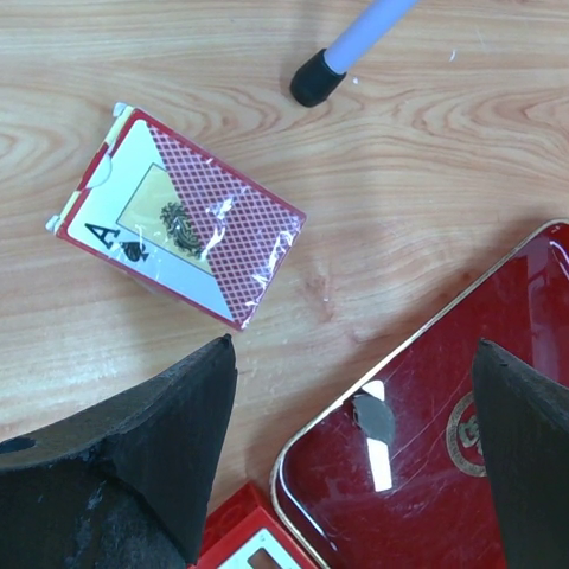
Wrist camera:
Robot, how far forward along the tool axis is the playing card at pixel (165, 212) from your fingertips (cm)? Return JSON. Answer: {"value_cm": 8.8}
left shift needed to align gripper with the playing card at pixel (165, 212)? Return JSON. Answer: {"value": true}
